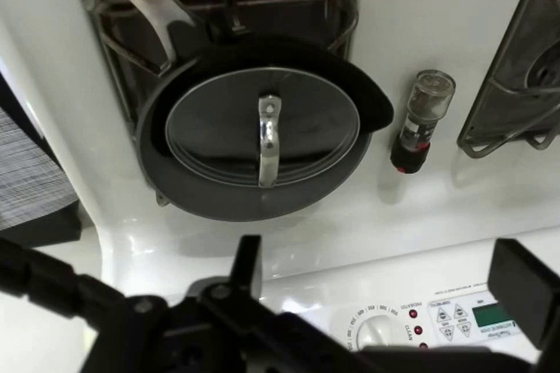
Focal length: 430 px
What is the true length of the lid at pixel (x=262, y=125), not its size in pixels (centimetres)? around 16.4 cm
Seen from the camera, which is farther off, the lid at pixel (x=262, y=125) or the dark frying pan? the lid
If I'm looking through this camera, how far away is the arched metal handle at pixel (x=270, y=103) (centimetres)? around 32.3 cm
